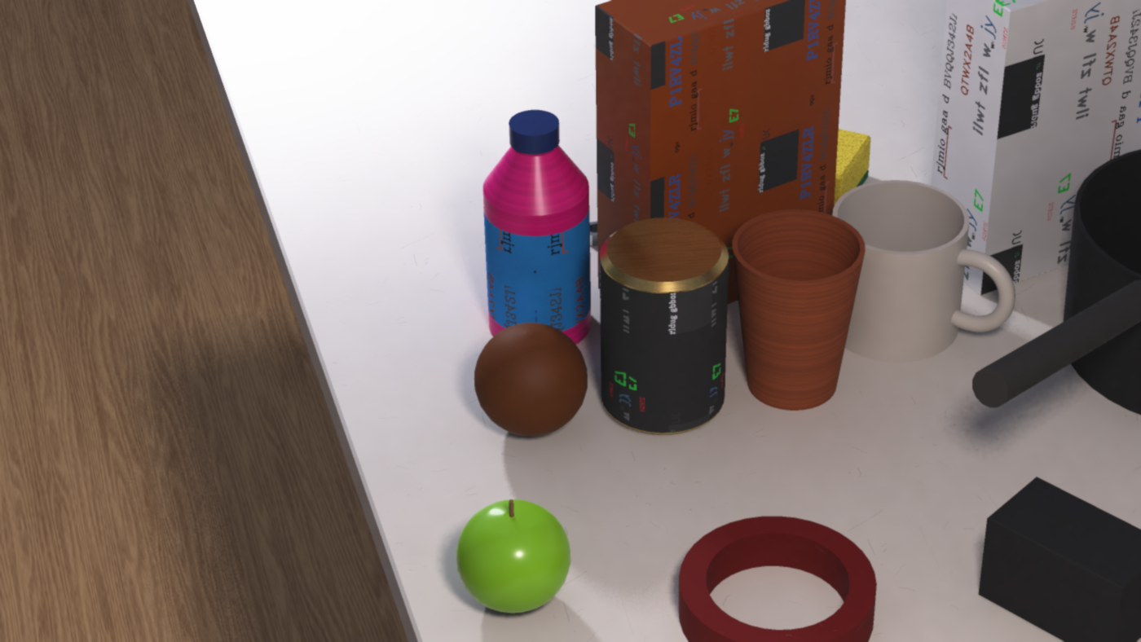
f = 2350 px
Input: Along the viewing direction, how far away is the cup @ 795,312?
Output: Approximately 4.4 ft
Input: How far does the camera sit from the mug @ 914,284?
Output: Approximately 4.6 ft
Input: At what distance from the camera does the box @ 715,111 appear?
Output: Approximately 4.6 ft
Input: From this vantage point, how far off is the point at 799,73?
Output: Approximately 4.7 ft
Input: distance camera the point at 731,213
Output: Approximately 4.8 ft
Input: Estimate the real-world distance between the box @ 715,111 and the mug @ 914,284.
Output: Approximately 0.5 ft
